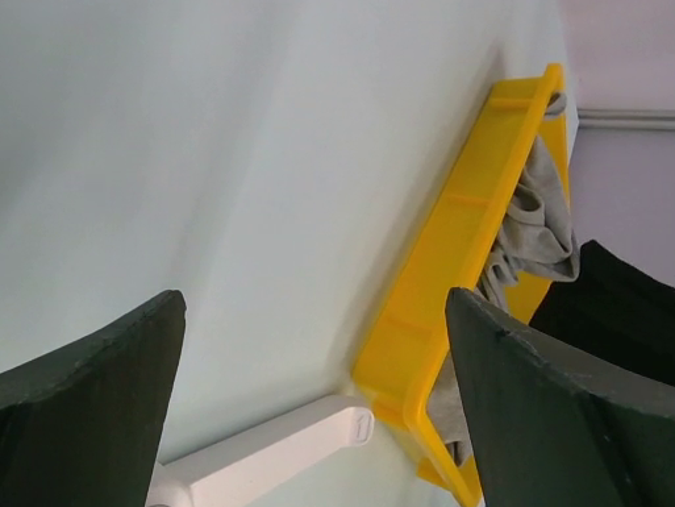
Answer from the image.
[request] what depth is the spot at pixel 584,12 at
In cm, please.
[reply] It's roughly 72.2 cm from the lens.
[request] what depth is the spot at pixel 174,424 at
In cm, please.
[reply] It's roughly 23.9 cm from the lens.
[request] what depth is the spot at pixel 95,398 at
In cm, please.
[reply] It's roughly 8.9 cm from the lens.
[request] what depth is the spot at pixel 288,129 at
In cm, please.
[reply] It's roughly 27.0 cm from the lens.
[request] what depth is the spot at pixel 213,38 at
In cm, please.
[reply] It's roughly 21.8 cm from the lens.
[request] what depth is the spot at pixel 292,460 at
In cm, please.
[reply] It's roughly 29.2 cm from the lens.
